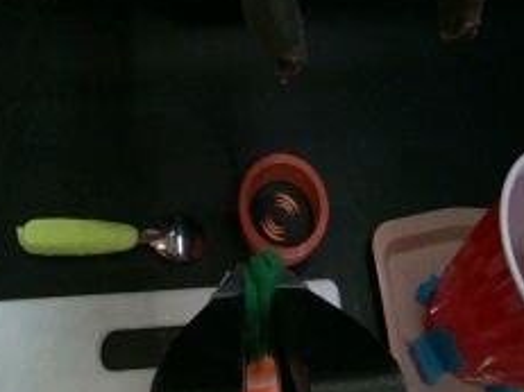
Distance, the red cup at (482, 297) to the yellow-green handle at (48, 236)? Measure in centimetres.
Close to 28.9 cm.

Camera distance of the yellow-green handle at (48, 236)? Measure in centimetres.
The yellow-green handle at (48, 236) sits about 26.7 cm away.

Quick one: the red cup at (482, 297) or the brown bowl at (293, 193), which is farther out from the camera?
Looks like the brown bowl.

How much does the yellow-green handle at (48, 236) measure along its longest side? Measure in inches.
Around 3.4 in long.

